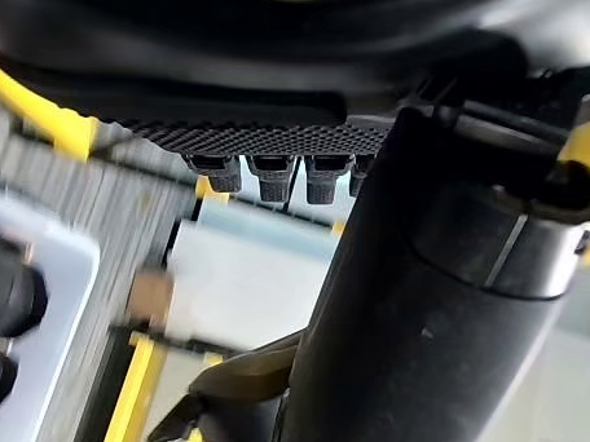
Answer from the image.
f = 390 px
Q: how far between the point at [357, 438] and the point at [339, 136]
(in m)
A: 0.064 meters
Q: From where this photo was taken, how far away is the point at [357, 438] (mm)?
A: 79 millimeters
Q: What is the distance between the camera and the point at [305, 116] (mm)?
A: 63 millimeters
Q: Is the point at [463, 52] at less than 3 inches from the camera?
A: Yes
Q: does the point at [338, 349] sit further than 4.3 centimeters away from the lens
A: Yes
